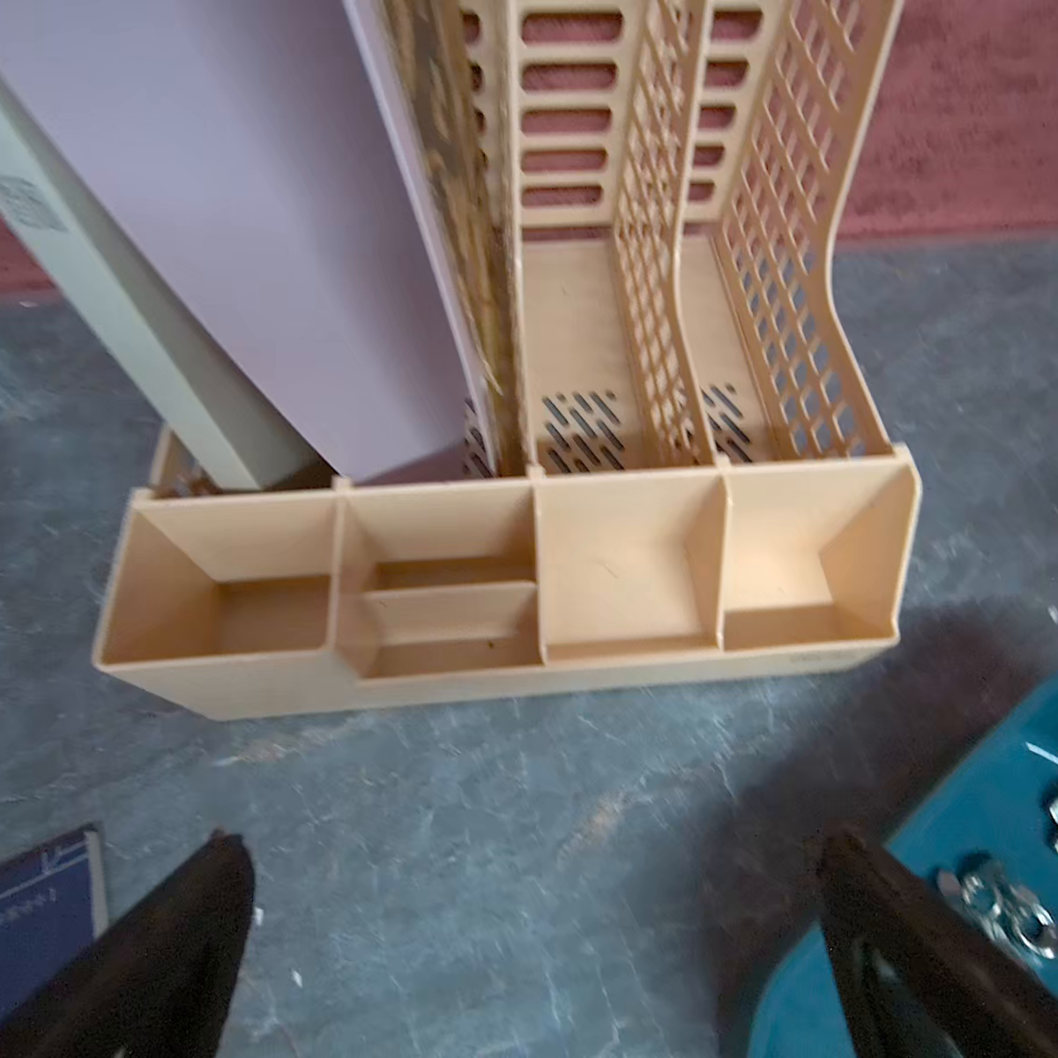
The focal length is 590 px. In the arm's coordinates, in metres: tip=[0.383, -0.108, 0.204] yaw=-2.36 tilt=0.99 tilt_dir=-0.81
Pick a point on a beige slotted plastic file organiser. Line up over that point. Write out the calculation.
Beige slotted plastic file organiser: at (696, 541)
Going straight down, the gripper lands at: (522, 875)
Gap right in the image ~ 0.082 m
Gap up in the image ~ 0.131 m
Image right, in the arm's axes = (cos(yaw), sin(yaw)) = (cos(-2.36), sin(-2.36)) = (-0.710, -0.704)
Image up, in the arm's axes = (-sin(yaw), cos(yaw)) = (0.704, -0.710)
Move = gap right * image right + gap up * image up = 0.082 * (-0.710, -0.704) + 0.131 * (0.704, -0.710) = (0.034, -0.151) m
Goal = tip + move = (0.383, -0.108) + (0.034, -0.151) = (0.417, -0.259) m
Distance to move = sqrt(0.034**2 + (-0.151)**2) = 0.155 m
Lined up to begin with (within 0.02 m)? 0.155 >= 0.02, so no
